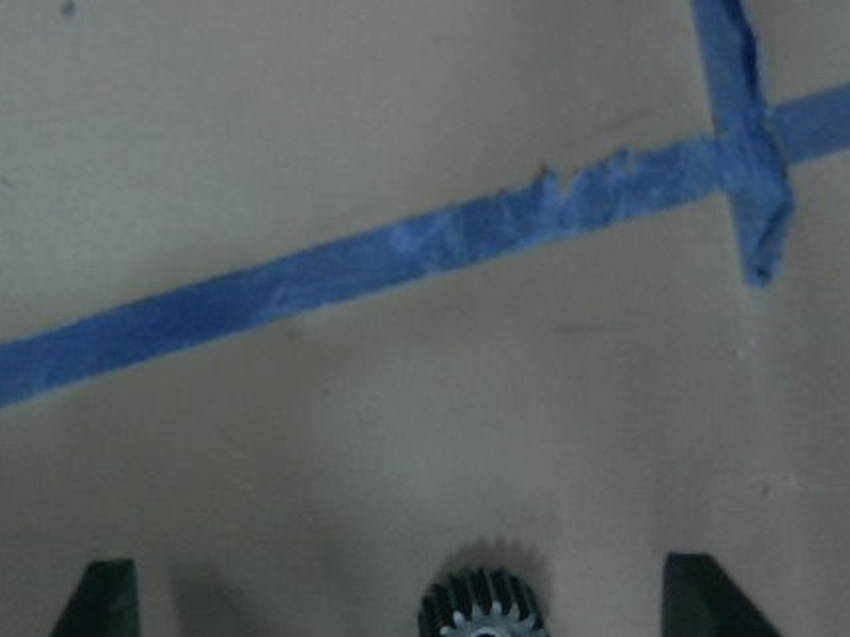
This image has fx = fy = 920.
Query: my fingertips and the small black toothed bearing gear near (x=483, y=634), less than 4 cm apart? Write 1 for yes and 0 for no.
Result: 1
